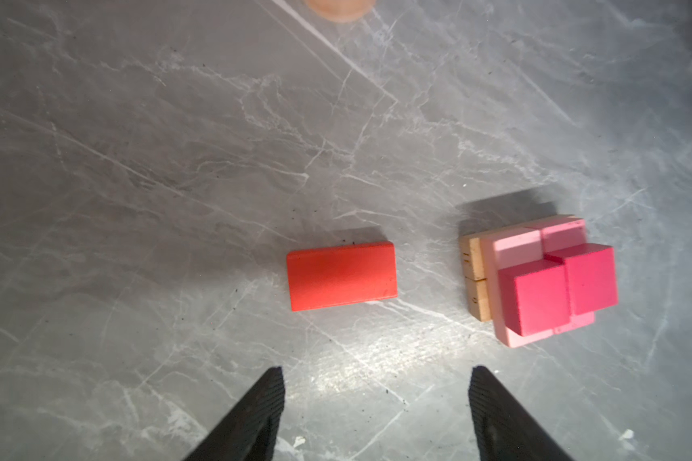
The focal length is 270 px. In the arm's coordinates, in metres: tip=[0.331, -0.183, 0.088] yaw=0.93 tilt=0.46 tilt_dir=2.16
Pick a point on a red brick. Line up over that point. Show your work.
Red brick: at (341, 275)
Spot straight below the gripper: (355, 310)
Gap right in the image ~ -0.009 m
Gap up in the image ~ 0.025 m
Image right, in the arm's axes = (cos(yaw), sin(yaw)) = (cos(0.93), sin(0.93)) = (0.598, 0.802)
Image up, in the arm's axes = (-sin(yaw), cos(yaw)) = (-0.802, 0.598)
Move = gap right * image right + gap up * image up = -0.009 * (0.598, 0.802) + 0.025 * (-0.802, 0.598) = (-0.025, 0.008) m
Target = tip + move = (0.331, -0.183) + (-0.025, 0.008) = (0.306, -0.175) m
Length of the move = sqrt((-0.025)**2 + 0.008**2) = 0.026 m
Lined up before moving (within 0.02 m)? 0.026 >= 0.02, so no
